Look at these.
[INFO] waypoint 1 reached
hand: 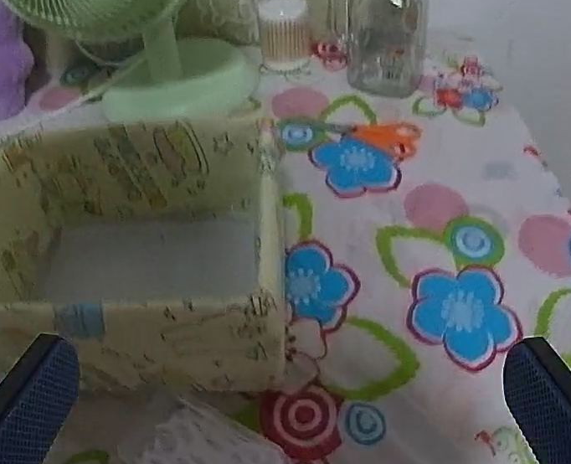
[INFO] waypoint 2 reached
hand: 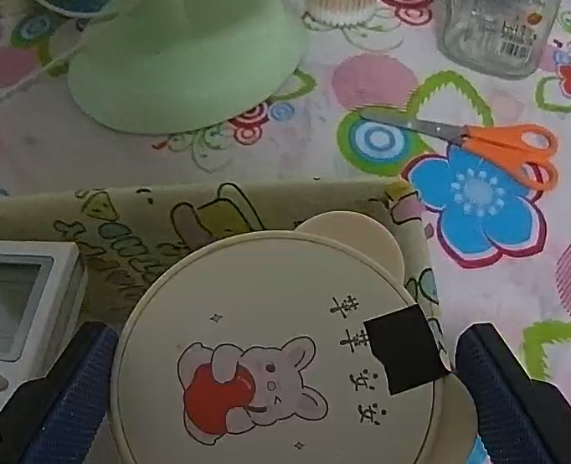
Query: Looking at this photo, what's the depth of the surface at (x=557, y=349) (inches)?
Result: 9.0
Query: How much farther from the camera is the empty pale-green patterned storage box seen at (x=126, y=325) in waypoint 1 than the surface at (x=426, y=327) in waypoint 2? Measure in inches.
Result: 5.3
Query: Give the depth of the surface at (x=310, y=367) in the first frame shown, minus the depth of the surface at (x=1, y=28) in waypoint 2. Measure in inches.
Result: -3.2
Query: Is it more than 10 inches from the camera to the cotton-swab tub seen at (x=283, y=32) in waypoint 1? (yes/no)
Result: Yes
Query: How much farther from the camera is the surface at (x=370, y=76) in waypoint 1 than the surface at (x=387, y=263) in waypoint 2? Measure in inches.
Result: 14.9
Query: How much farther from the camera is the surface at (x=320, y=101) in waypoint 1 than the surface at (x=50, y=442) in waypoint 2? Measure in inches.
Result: 17.2
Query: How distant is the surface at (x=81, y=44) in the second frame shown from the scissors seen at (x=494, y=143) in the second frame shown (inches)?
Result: 11.6
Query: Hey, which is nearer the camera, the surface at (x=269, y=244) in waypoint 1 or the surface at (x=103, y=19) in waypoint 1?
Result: surface at (x=269, y=244) in waypoint 1
